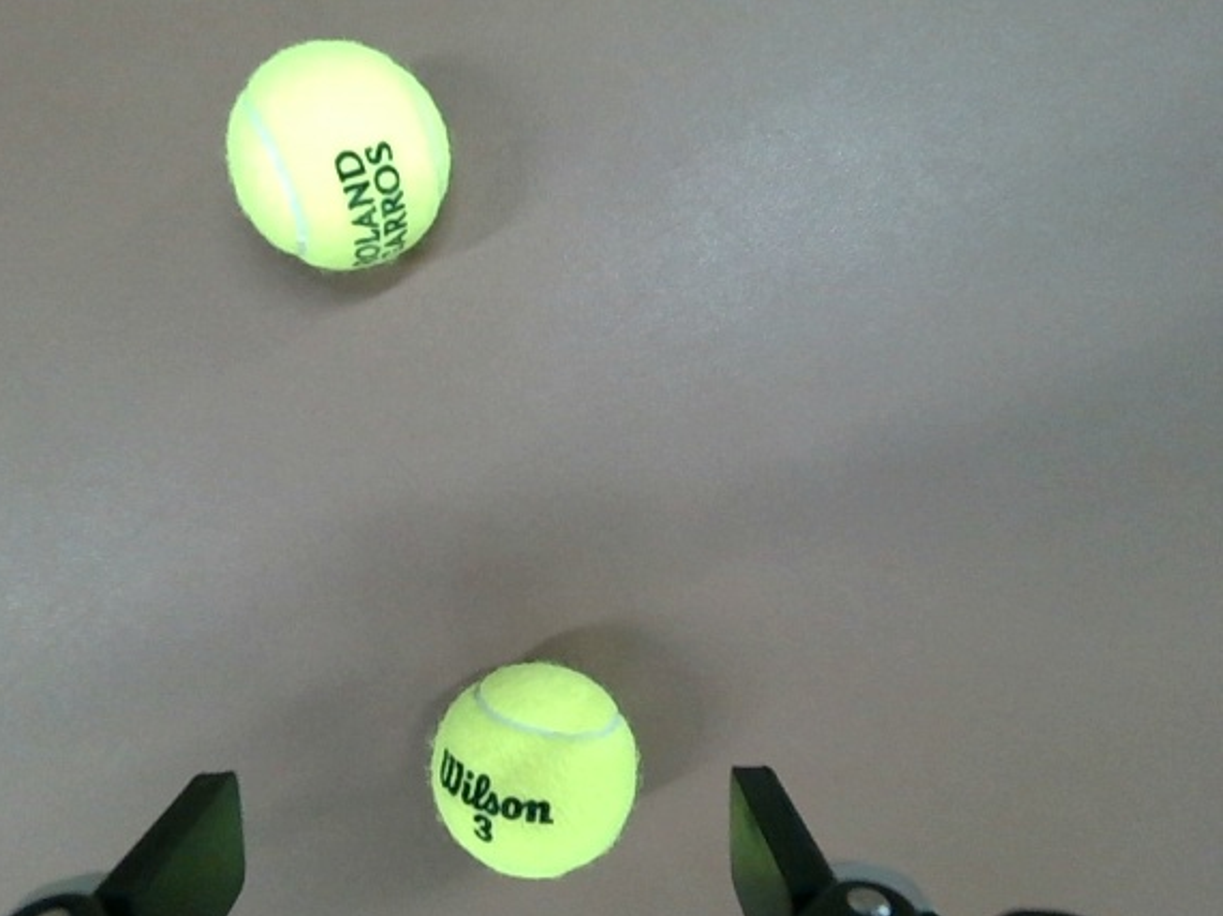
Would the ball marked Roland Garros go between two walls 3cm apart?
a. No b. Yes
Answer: a
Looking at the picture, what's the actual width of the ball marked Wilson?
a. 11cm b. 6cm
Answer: b
